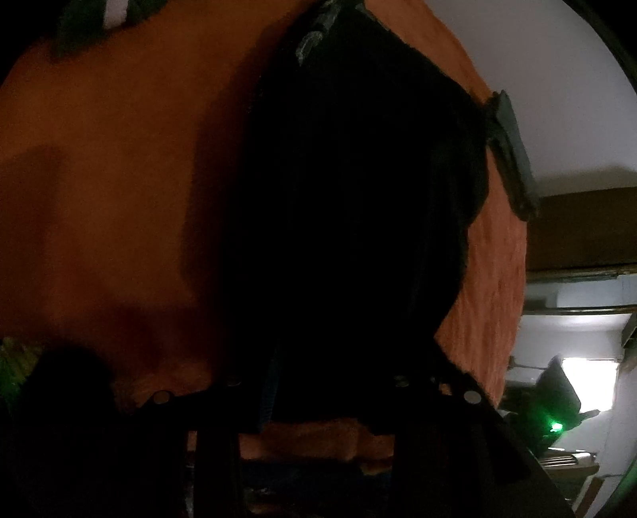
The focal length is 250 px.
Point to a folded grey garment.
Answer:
(513, 159)

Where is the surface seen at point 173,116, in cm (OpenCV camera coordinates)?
(-8.6, -9.3, 10.8)

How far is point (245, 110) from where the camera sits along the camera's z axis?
5.35 inches

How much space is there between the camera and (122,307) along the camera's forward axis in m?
0.10

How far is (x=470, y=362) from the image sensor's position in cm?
36.2

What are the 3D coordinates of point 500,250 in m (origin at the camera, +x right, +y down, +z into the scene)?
(0.449, -0.049, 0.466)

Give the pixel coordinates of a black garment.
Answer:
(350, 207)

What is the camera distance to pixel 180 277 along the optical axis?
4.71 inches

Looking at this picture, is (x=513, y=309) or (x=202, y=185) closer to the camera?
(x=202, y=185)

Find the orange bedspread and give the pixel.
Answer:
(111, 167)

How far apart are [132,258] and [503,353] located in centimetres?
80.9

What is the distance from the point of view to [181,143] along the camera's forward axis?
11.4cm

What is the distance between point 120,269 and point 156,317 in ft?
0.11

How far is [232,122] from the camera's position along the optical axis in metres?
0.13

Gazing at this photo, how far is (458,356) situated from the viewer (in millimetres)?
322

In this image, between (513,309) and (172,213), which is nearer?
(172,213)

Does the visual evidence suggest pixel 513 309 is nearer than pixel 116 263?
No

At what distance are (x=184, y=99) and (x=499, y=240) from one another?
0.63 m

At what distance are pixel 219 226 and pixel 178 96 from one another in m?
0.09

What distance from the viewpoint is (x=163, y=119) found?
0.10 metres
